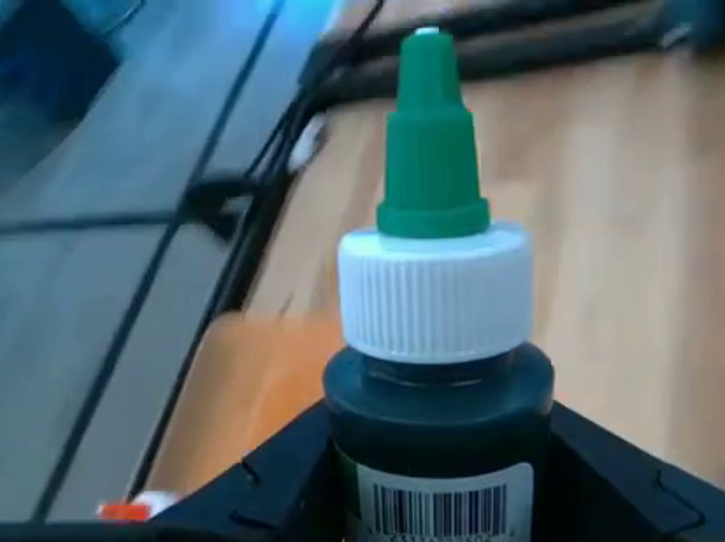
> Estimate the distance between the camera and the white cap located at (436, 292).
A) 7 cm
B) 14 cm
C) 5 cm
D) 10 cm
A)
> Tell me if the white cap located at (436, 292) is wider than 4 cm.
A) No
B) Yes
A)
